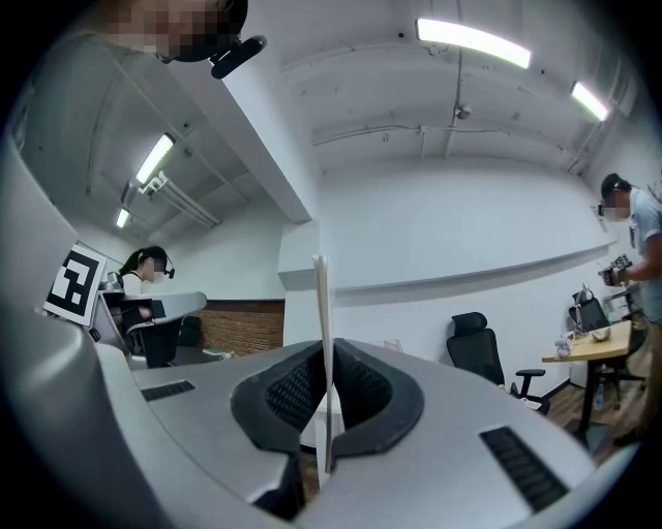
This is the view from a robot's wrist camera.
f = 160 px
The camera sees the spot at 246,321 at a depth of 1.7m.
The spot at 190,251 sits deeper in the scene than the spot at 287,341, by 1.3m.
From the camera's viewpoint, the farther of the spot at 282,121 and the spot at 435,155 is the spot at 435,155.
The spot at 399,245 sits 1.4m from the camera.
